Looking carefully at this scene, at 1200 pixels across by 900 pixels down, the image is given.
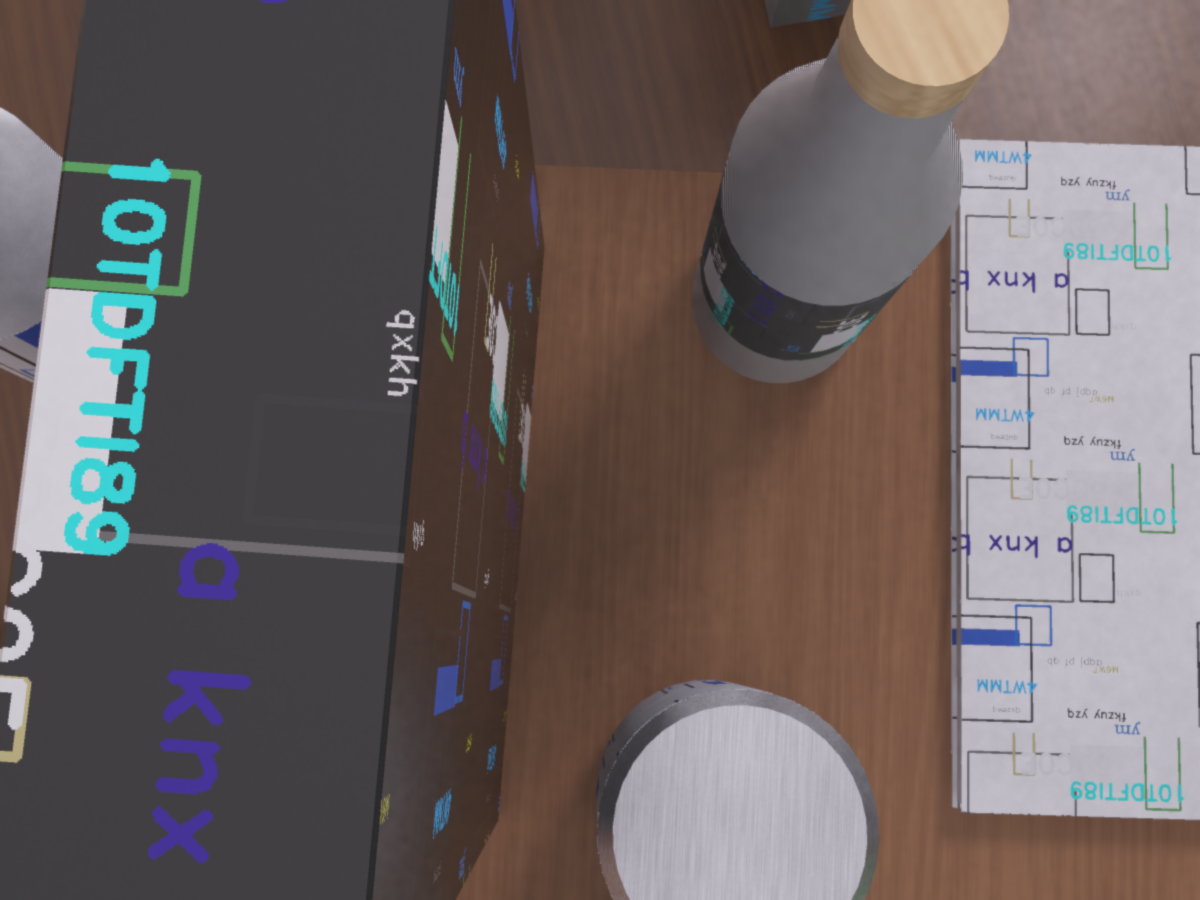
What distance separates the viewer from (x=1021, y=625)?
1.561ft

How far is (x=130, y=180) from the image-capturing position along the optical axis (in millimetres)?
206

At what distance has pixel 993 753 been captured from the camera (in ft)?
1.543

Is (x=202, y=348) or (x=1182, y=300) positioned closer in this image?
(x=202, y=348)

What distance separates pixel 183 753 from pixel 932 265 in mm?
372

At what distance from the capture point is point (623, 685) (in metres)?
0.486

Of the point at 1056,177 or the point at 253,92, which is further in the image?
the point at 1056,177

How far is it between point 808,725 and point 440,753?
0.449 feet

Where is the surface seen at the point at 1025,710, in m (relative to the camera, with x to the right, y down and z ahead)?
(0.140, 0.086, 0.472)

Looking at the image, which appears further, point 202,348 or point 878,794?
point 878,794

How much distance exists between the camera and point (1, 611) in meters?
0.490

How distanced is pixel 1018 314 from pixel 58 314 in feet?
1.188

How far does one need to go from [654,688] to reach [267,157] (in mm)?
312

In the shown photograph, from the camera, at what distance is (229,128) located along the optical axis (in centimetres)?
20.7

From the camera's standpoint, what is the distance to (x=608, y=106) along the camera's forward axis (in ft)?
1.690

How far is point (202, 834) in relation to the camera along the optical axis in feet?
0.635

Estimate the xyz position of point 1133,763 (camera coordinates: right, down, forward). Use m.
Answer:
(0.175, 0.103, 0.470)
